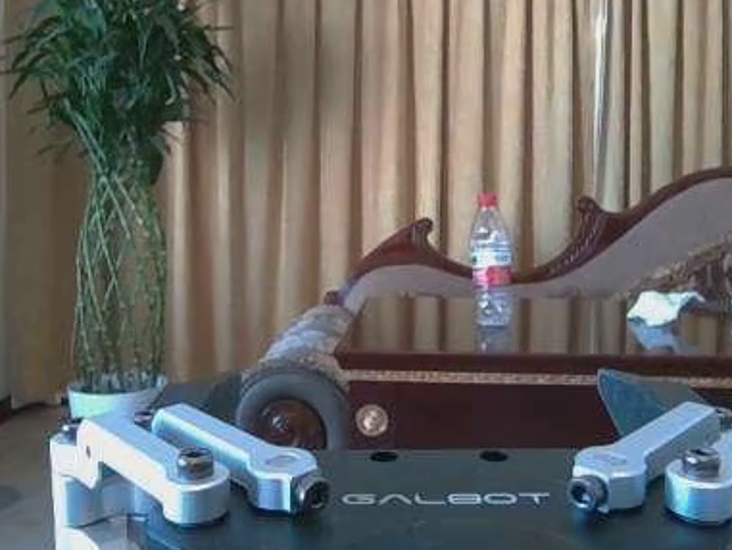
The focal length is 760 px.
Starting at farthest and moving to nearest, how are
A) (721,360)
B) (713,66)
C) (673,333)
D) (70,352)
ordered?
(70,352) → (713,66) → (673,333) → (721,360)

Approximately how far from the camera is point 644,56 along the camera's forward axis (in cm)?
305.9

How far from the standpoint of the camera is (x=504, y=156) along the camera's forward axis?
3100 mm

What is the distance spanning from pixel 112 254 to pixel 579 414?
1.876 meters

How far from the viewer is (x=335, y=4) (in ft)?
10.114

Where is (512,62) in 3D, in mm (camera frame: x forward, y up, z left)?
(3040, 874, -602)

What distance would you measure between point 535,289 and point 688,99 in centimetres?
121.4

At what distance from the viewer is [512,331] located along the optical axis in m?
1.157

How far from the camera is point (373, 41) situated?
10.148ft

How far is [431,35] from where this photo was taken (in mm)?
3057

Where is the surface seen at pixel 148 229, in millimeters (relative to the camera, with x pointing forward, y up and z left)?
(2545, 154, 724)

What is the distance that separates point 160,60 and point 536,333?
1.763m

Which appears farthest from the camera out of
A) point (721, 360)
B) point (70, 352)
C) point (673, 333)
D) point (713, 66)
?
point (70, 352)

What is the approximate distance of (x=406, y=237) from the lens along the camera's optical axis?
103.00 inches

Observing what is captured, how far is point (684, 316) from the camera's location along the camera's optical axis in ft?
4.116

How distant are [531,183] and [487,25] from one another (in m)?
0.682

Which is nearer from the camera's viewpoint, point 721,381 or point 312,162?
point 721,381

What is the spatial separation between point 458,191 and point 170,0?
52.96 inches

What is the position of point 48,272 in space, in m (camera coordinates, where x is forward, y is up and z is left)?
(3.299, 0.016, 1.364)

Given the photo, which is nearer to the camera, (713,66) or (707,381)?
(707,381)

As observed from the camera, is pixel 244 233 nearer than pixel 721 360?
No

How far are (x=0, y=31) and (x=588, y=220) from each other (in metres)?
2.554

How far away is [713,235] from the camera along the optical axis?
2462 mm
